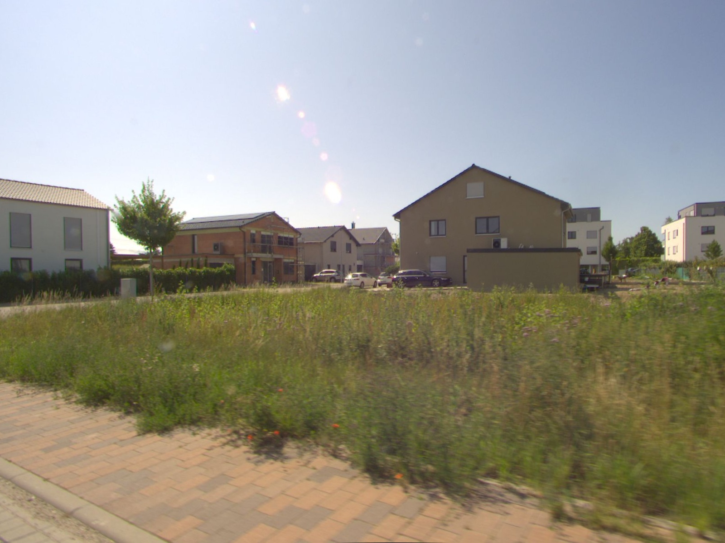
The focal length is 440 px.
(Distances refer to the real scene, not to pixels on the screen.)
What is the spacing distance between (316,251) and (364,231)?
21.2 meters

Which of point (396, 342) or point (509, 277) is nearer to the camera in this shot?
point (396, 342)

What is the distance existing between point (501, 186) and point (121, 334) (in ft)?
101

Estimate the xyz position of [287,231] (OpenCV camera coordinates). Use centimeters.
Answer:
(-863, -455, 5295)

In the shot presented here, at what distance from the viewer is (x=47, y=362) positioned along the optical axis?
6811 millimetres

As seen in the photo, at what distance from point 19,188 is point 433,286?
29.1 m

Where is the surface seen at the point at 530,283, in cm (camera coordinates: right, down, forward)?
(1058, 71, 2729)

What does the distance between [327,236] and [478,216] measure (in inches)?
1159

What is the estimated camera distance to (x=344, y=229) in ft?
212

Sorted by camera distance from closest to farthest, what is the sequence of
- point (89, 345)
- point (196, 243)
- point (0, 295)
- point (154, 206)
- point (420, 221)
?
point (89, 345) → point (154, 206) → point (0, 295) → point (420, 221) → point (196, 243)

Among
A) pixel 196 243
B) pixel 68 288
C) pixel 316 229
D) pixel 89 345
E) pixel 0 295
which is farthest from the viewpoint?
pixel 316 229

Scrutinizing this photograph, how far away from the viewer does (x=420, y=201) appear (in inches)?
1453

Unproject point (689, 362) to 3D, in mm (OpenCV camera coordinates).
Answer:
(3478, 930, 4494)

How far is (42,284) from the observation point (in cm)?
2771

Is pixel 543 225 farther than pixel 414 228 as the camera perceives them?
No

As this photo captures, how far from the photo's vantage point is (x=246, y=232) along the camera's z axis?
46684 millimetres

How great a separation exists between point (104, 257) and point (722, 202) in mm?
88224

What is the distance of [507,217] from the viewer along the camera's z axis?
110ft

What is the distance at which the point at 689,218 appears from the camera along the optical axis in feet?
240

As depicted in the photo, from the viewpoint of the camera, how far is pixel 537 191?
32271 millimetres

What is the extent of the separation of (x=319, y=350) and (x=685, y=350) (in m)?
4.62

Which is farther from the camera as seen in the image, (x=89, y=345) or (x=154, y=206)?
(x=154, y=206)

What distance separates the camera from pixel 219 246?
4670cm
